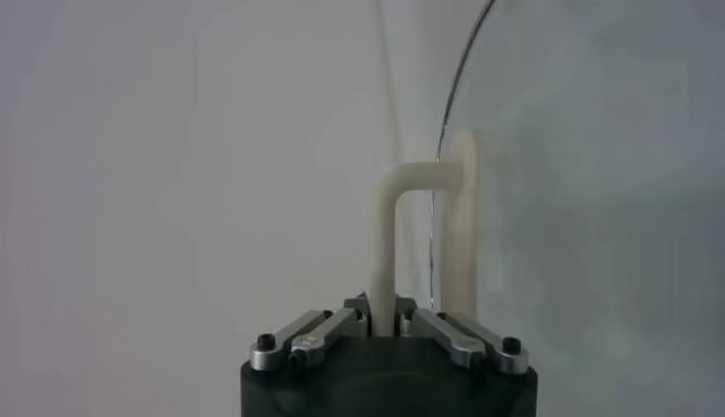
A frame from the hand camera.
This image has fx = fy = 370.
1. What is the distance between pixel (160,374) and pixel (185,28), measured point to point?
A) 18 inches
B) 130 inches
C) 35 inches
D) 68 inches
A)
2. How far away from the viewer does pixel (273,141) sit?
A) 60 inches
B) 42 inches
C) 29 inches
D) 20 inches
D)
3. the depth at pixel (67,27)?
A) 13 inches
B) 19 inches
B)
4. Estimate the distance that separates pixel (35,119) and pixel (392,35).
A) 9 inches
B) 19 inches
B)
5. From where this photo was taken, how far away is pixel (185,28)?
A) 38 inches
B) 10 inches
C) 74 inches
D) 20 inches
D)
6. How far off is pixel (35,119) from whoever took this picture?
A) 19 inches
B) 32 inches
A)
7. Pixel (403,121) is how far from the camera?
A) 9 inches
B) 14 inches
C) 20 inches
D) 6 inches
C)
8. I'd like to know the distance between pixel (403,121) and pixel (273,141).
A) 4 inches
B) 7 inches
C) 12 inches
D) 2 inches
B)
